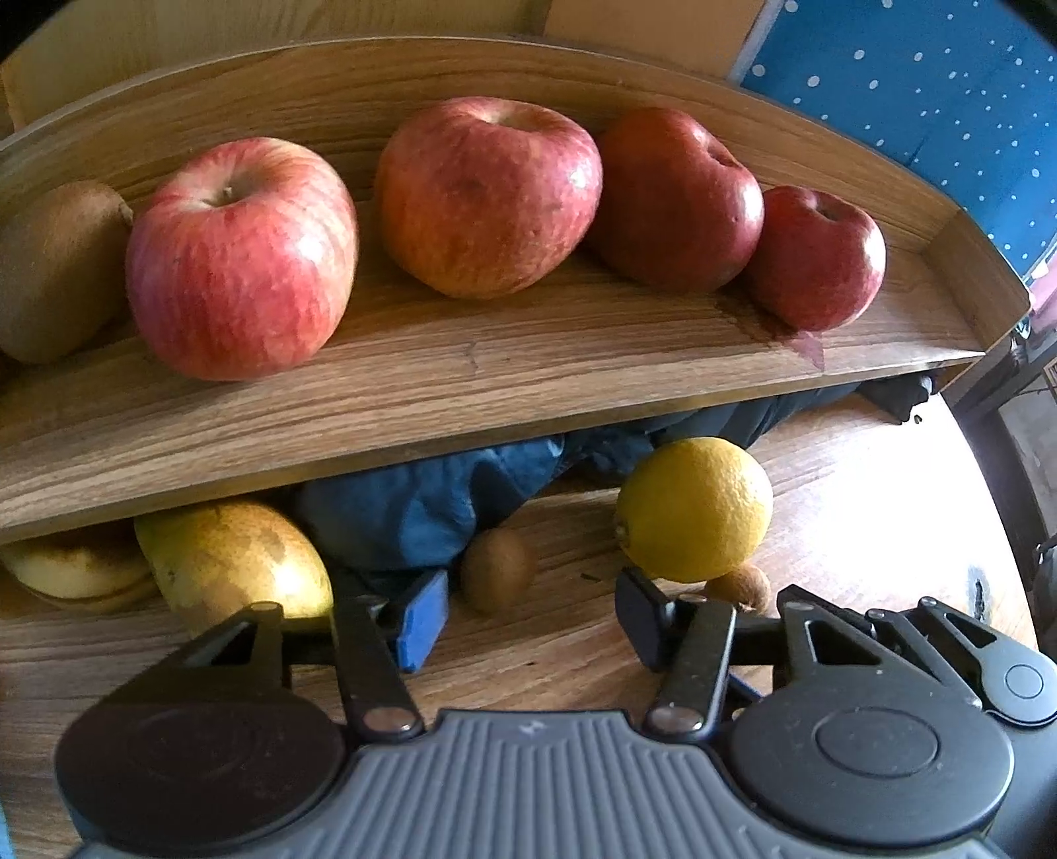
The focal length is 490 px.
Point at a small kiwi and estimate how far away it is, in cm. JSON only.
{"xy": [497, 571], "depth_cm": 15.8}
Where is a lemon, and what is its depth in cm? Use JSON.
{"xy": [695, 505], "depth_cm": 15.8}
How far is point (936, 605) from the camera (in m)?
0.14
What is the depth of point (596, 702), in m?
0.16
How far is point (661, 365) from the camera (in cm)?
15.5
